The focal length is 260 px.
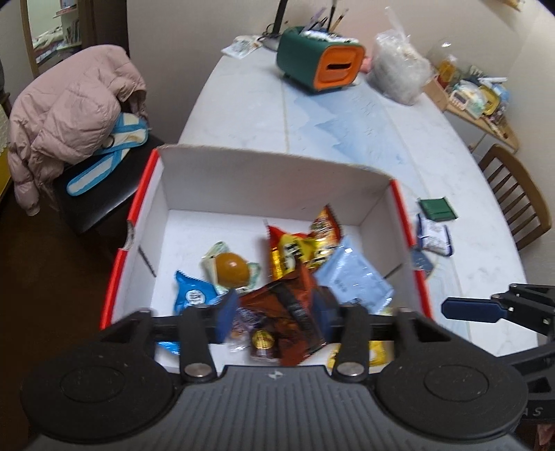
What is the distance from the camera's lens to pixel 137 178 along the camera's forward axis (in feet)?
2.367

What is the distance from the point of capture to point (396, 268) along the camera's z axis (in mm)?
266

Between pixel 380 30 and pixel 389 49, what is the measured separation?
386mm

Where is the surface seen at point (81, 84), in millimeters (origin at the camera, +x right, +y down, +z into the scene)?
(-619, -471, 554)

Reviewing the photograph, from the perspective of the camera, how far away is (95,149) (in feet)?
2.142

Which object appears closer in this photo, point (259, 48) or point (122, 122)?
point (259, 48)

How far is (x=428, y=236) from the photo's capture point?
1.232 ft

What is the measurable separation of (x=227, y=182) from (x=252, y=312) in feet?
0.496

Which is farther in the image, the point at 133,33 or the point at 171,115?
the point at 171,115

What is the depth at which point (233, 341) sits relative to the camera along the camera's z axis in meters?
0.261

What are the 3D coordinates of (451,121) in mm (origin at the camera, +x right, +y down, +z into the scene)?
(692, -427, 774)

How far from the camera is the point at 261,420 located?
4.3 cm

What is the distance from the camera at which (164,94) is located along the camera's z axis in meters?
1.042

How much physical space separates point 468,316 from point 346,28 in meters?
1.101

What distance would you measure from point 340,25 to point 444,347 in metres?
1.147

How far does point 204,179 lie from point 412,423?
0.296 metres

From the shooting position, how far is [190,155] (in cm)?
26.2

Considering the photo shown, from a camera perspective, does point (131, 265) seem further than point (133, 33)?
No

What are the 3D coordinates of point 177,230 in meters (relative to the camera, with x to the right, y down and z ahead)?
(-0.126, -0.001, 0.319)

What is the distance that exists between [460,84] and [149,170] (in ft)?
3.996

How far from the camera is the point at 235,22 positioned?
30.45 inches

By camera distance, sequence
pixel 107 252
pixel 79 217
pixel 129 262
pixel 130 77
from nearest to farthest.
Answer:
pixel 129 262 < pixel 79 217 < pixel 130 77 < pixel 107 252

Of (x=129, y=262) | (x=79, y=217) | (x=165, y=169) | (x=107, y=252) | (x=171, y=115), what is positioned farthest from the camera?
(x=171, y=115)
